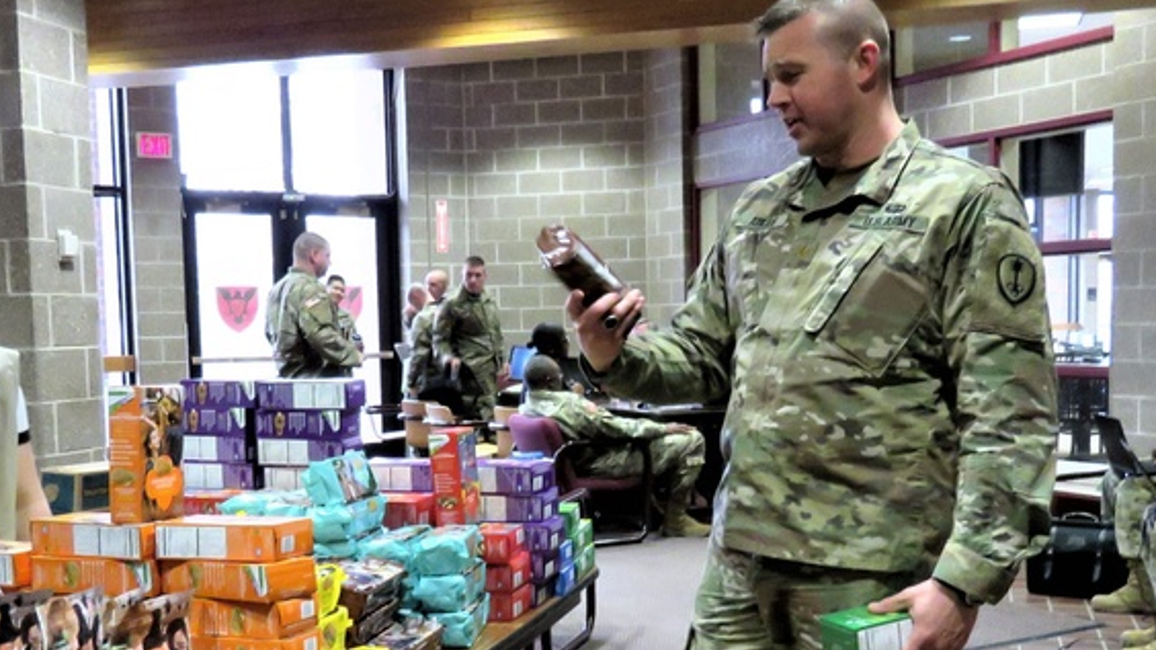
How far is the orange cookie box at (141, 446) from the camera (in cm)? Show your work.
Edges: (145, 387), (146, 521)
Physical size ≈ 19.7 cm
Apparent size = √((146 - 145)² + (521 - 387)²) = 134 px
Focal length ≈ 1320 px
Distance = focal length × physical size / apparent size = 1320 × 19.7 / 134 = 194.1 cm
